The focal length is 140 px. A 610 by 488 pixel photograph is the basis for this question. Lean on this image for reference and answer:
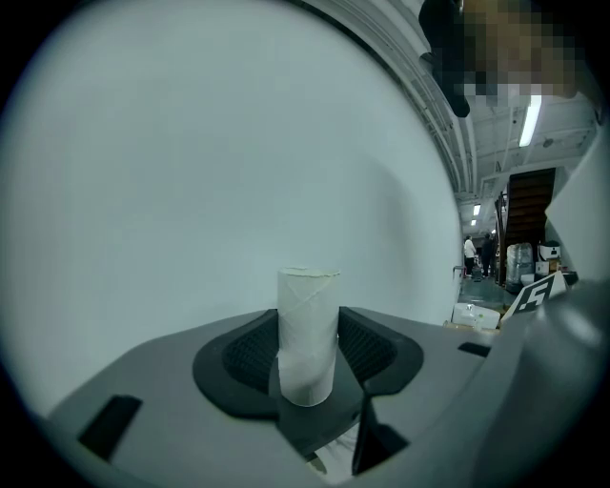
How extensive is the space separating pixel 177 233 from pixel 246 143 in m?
0.105

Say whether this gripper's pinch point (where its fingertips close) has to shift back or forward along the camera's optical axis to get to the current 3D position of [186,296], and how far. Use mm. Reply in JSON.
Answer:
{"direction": "back", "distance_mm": 22}

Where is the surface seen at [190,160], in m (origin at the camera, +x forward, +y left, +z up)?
(0.092, 0.098, 0.068)

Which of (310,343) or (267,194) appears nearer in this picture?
(310,343)

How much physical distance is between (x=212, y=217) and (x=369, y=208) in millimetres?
226

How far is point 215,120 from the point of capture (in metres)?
0.102

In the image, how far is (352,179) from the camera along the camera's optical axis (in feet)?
0.694

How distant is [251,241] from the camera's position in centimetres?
12.2

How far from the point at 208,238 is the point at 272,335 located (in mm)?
86

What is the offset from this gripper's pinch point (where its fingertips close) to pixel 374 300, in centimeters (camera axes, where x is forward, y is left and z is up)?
(12.0, -11.0, -5.1)

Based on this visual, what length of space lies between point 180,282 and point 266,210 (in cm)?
9.5

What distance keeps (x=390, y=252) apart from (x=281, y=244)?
0.225 metres

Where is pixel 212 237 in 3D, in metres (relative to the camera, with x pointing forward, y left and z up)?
(0.103, 0.076, 0.003)

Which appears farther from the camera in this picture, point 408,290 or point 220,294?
point 408,290

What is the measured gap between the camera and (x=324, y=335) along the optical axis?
0.081 m

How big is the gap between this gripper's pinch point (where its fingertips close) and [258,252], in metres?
0.069

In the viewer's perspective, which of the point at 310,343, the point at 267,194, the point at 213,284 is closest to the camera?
the point at 310,343

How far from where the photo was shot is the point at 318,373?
82mm

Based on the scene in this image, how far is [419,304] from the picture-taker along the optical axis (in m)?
0.342

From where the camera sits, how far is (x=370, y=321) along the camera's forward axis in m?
0.067

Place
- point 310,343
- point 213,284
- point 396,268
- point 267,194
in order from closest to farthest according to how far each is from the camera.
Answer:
point 310,343 < point 213,284 < point 267,194 < point 396,268

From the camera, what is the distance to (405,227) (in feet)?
0.974

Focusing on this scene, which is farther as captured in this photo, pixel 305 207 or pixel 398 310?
pixel 398 310

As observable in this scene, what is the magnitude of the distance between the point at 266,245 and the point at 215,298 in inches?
2.49

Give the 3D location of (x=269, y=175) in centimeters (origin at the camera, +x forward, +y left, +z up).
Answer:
(13.4, 3.8, 6.6)

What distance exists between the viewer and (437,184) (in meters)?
0.475

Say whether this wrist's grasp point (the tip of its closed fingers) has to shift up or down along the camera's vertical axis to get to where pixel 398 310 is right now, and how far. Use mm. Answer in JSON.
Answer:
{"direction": "down", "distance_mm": 103}
